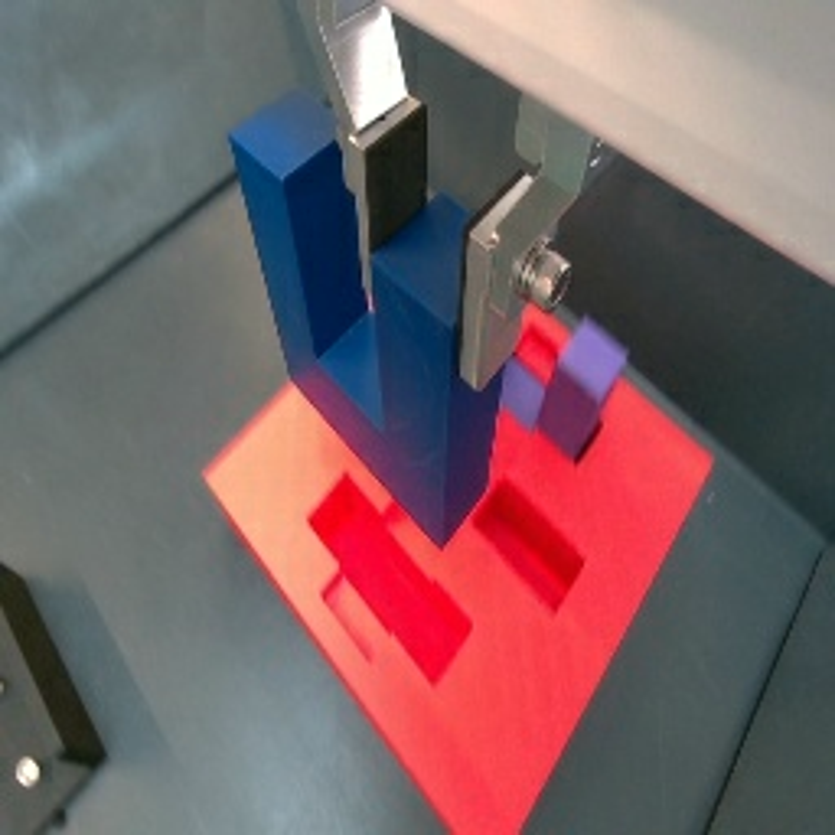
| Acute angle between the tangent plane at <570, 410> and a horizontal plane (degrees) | 90 deg |
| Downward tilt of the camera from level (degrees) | 59 deg |
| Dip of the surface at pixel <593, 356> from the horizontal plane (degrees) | 1 deg |
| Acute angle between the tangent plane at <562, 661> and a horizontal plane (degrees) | 0 deg |
